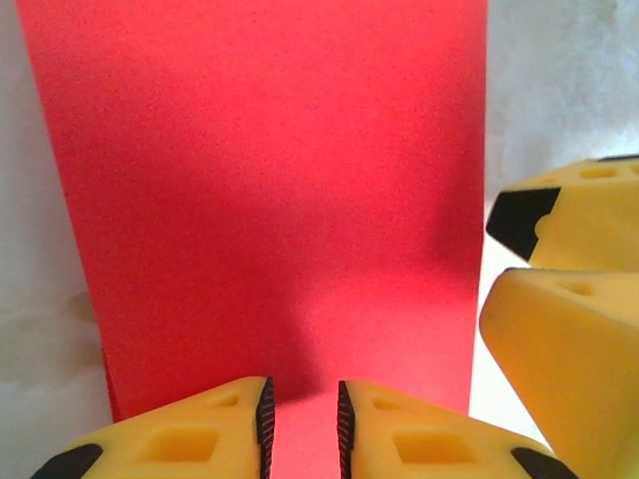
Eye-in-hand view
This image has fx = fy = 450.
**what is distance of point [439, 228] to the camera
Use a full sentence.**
The camera is separated from point [439, 228] by 123 millimeters.

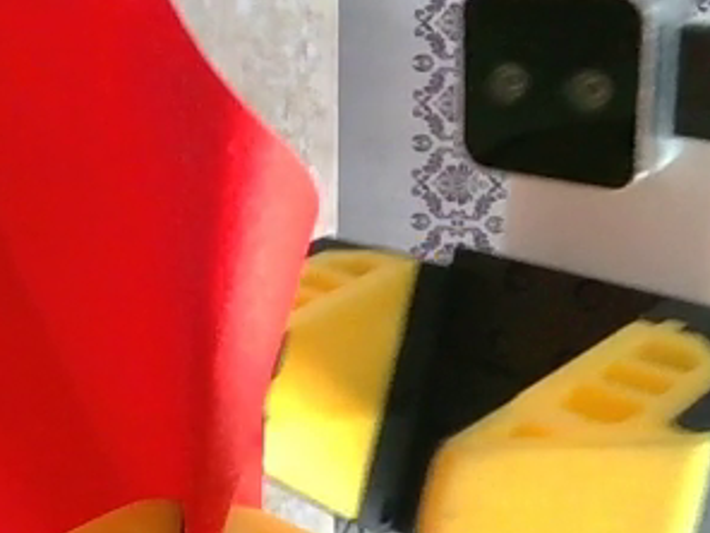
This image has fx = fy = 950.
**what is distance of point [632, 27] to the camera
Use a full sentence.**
The camera is separated from point [632, 27] by 192 millimeters.

